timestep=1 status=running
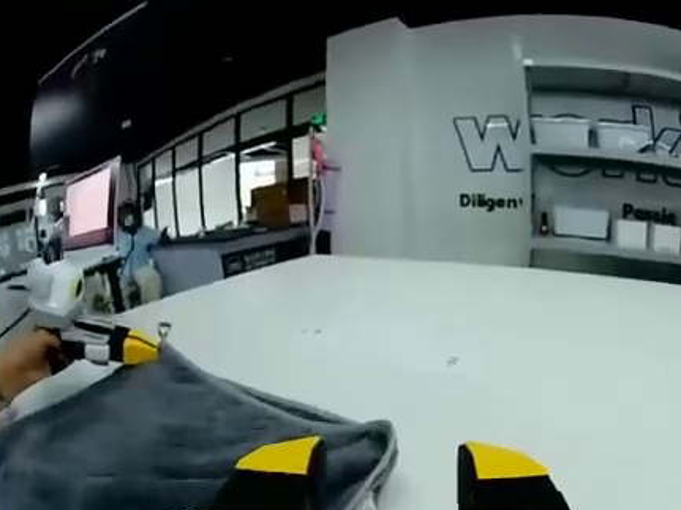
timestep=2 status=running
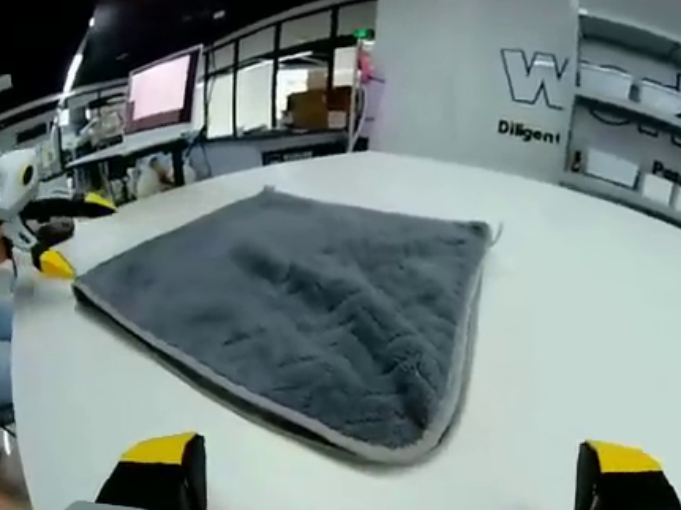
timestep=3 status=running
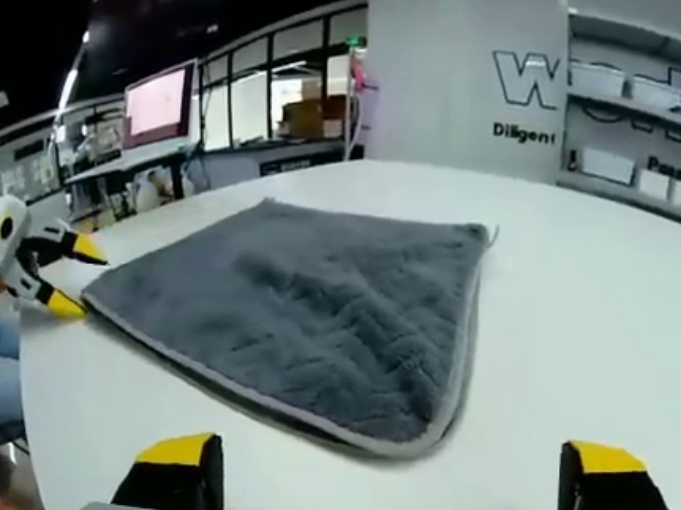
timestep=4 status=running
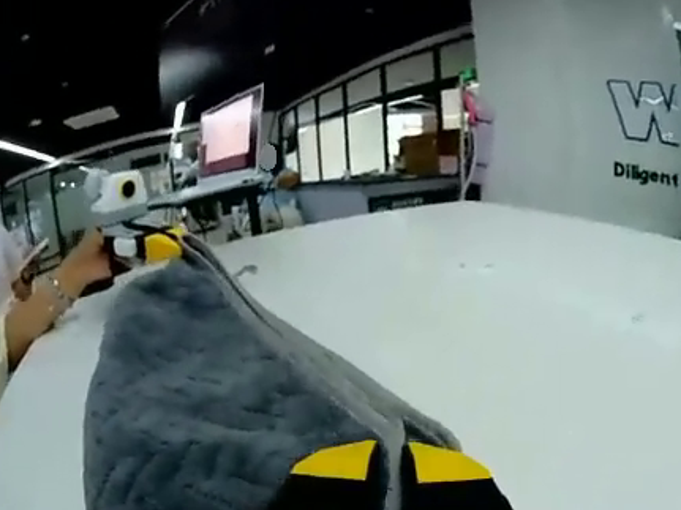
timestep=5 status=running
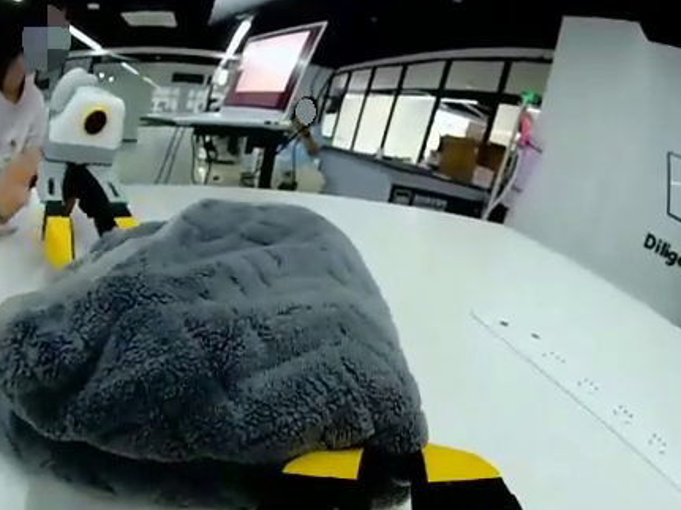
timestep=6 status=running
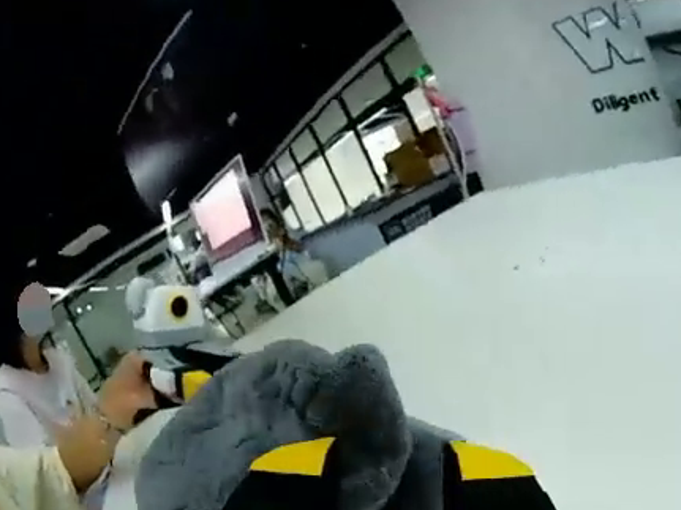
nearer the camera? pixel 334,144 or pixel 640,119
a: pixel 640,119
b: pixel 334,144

a: pixel 640,119

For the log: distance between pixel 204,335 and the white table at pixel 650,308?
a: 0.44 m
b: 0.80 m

a: 0.44 m

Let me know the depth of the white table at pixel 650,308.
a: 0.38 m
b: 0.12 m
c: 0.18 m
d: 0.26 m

c: 0.18 m

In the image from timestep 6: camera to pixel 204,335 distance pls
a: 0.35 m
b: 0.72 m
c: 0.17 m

a: 0.35 m

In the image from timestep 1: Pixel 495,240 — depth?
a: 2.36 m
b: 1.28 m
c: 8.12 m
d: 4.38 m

a: 2.36 m

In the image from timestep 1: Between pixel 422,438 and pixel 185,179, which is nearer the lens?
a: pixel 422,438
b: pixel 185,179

a: pixel 422,438

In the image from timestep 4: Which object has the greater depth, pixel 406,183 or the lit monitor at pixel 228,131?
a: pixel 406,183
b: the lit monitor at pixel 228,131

a: pixel 406,183

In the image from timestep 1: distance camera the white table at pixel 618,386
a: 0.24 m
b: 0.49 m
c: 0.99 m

a: 0.24 m

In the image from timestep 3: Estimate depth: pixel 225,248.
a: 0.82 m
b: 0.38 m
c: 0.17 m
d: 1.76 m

b: 0.38 m

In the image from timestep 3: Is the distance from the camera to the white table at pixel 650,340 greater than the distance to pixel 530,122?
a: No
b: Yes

a: No

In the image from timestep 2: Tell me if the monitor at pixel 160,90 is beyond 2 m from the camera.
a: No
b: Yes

a: No

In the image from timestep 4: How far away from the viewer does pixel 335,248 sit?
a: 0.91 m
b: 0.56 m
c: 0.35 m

b: 0.56 m

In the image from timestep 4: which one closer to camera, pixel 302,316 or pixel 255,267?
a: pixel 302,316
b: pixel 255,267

a: pixel 302,316

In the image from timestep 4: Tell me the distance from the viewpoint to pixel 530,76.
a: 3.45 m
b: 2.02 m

b: 2.02 m

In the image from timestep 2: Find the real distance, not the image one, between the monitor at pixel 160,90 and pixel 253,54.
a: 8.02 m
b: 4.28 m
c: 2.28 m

b: 4.28 m

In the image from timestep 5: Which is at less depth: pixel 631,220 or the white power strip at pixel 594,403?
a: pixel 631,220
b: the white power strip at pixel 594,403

b: the white power strip at pixel 594,403

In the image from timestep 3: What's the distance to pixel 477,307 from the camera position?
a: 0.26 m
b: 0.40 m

a: 0.26 m

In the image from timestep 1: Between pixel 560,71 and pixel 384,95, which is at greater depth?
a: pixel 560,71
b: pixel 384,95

b: pixel 384,95

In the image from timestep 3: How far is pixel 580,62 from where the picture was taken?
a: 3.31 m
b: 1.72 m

b: 1.72 m

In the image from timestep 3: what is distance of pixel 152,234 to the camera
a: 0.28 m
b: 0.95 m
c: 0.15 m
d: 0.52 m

d: 0.52 m

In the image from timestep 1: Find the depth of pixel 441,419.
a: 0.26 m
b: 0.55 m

a: 0.26 m

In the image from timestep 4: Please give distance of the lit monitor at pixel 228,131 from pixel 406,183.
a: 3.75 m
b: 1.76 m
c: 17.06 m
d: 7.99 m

b: 1.76 m

